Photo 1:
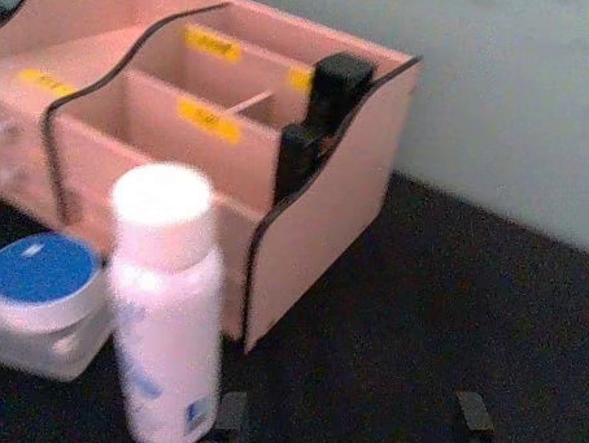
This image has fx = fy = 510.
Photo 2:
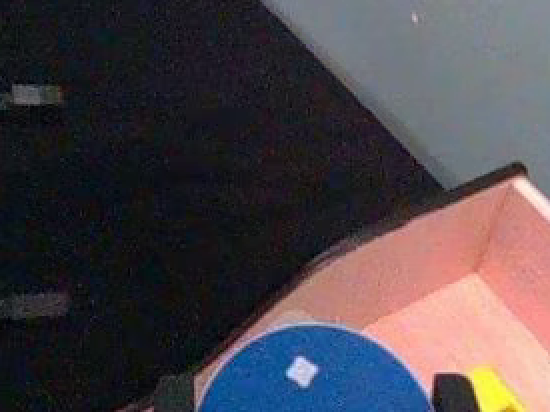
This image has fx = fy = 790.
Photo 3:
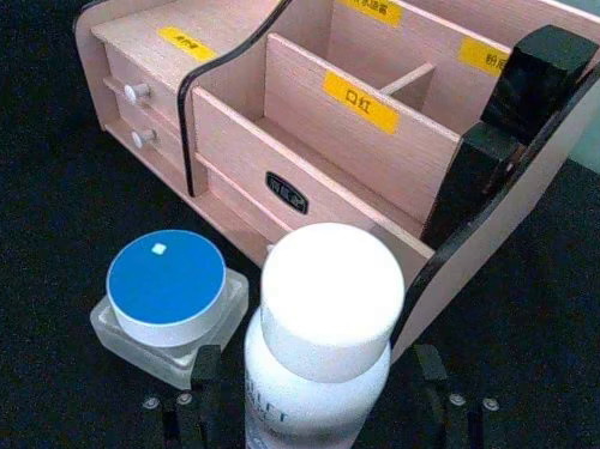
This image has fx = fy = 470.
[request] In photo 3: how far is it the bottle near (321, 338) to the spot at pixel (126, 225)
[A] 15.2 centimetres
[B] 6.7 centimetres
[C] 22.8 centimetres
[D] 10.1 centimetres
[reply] C
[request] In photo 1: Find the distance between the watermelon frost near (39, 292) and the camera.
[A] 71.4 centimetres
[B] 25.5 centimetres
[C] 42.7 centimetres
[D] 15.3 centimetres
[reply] B
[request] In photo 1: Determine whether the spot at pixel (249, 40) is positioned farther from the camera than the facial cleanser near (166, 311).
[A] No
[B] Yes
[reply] B
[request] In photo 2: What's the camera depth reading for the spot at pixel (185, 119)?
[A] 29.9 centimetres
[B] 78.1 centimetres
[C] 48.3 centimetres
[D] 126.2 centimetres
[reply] C
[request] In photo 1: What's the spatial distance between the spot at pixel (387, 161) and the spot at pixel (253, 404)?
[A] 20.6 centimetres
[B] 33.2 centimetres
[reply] A
